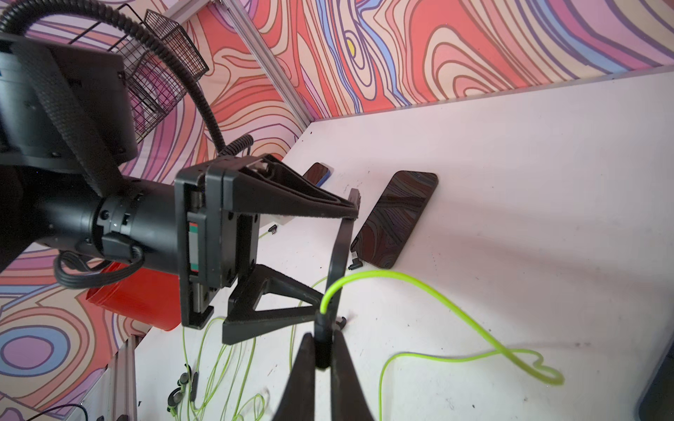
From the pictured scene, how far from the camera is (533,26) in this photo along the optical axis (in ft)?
1.047

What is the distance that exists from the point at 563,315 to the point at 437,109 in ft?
1.167

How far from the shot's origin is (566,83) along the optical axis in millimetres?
331

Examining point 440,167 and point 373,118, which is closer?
point 440,167

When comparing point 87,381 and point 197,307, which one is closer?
point 197,307

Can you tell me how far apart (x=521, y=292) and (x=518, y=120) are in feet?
0.774

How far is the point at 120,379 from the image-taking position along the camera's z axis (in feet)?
1.589

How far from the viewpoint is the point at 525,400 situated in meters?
0.177

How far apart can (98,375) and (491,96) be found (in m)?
0.973

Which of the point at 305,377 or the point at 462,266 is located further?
the point at 462,266

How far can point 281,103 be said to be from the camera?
731mm

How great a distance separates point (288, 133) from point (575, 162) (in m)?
0.663

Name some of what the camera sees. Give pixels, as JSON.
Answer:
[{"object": "yellow-green earphone cable", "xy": [438, 295]}]

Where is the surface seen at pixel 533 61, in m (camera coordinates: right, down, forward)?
(0.305, -0.202, 0.344)

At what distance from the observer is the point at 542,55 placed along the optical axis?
0.333 metres

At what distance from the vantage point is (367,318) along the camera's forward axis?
0.279 m

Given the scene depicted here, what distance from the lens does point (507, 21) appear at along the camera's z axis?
0.331 meters

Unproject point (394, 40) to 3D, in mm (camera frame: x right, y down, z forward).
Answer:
(131, -300, 446)
